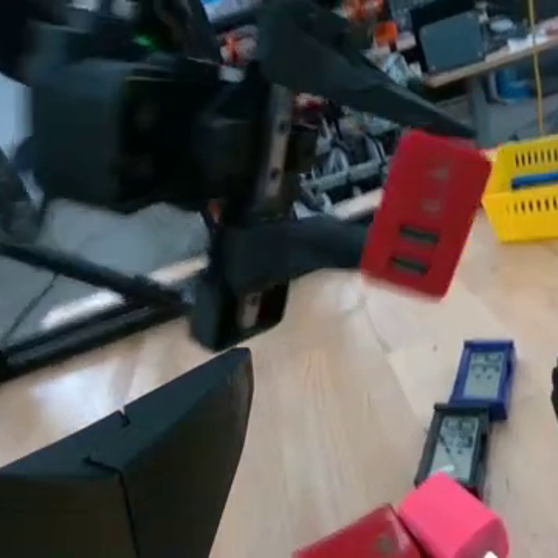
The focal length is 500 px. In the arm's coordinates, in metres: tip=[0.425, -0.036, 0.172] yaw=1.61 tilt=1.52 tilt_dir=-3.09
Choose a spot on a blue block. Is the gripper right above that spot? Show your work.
Blue block: pixel (487, 377)
Where the gripper would land: below the picture
Offset right in the picture ≈ 0.035 m
Offset up in the picture ≈ 0.181 m
Picture right, in the arm's axes = (cos(yaw), sin(yaw)) = (cos(1.61), sin(1.61)) = (-0.039, 0.999)
Picture up, in the arm's axes = (-sin(yaw), cos(yaw)) = (-0.999, -0.039)
Move = offset right * picture right + offset up * picture up = 0.035 * (-0.039, 0.999) + 0.181 * (-0.999, -0.039) = (-0.182, 0.028) m
New position = tip + move = (0.425, -0.036) + (-0.182, 0.028) = (0.243, -0.008) m
Distance to move = sqrt((-0.182)^2 + 0.028^2) = 0.184 m
Lined up (within 0.02 m)? 0.184 >= 0.02, so no
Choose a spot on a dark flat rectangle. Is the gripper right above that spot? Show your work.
Dark flat rectangle: pixel (456, 447)
Where the gripper would land: below the picture
Offset right in the picture ≈ 0.004 m
Offset up in the picture ≈ 0.131 m
Picture right, in the arm's axes = (cos(yaw), sin(yaw)) = (cos(1.61), sin(1.61)) = (-0.039, 0.999)
Picture up, in the arm's axes = (-sin(yaw), cos(yaw)) = (-0.999, -0.039)
Move = offset right * picture right + offset up * picture up = 0.004 * (-0.039, 0.999) + 0.131 * (-0.999, -0.039) = (-0.131, -0.001) m
New position = tip + move = (0.425, -0.036) + (-0.131, -0.001) = (0.294, -0.037) m
Distance to move = sqrt((-0.131)^2 + (-0.001)^2) = 0.131 m
Lined up (within 0.02 m)? 0.131 >= 0.02, so no
